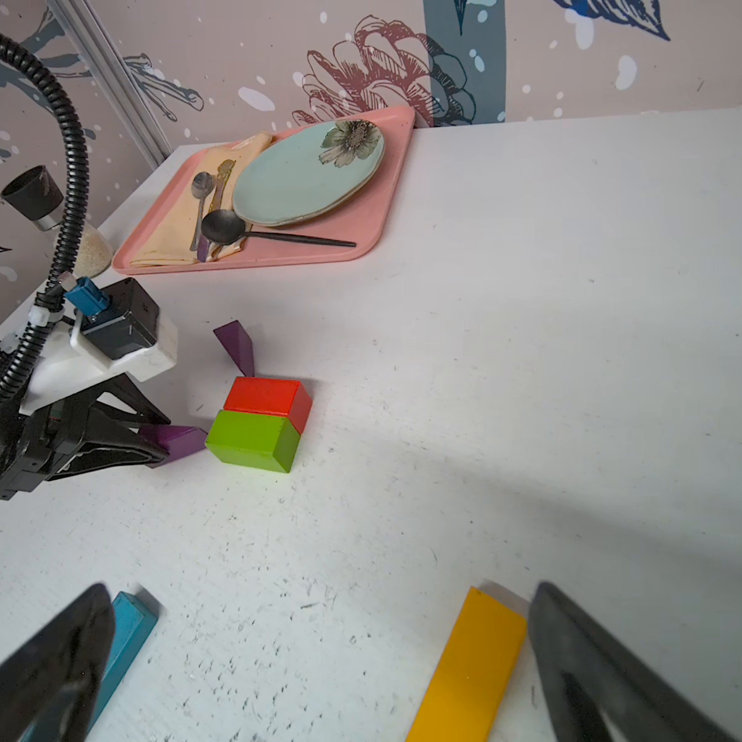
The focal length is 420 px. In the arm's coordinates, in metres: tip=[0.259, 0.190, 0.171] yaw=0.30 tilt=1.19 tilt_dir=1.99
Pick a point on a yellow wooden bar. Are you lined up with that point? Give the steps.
Yellow wooden bar: pixel (469, 669)
Going straight down, the gripper lands at: (417, 683)
Gap right in the image ≈ 0.027 m
Gap up in the image ≈ 0.003 m
Image right, in the arm's axes = (cos(yaw), sin(yaw)) = (cos(0.30), sin(0.30)) = (0.955, 0.296)
Image up, in the arm's axes = (-sin(yaw), cos(yaw)) = (-0.296, 0.955)
Move = gap right · image right + gap up · image up = 0.027 · (0.955, 0.296) + 0.003 · (-0.296, 0.955) = (0.025, 0.011) m
Target = tip + move = (0.259, 0.190) + (0.025, 0.011) = (0.284, 0.201) m
Length of the move = √(0.025² + 0.011²) = 0.027 m
Lined up (within 0.02 m)? 0.027 ≥ 0.02, so no
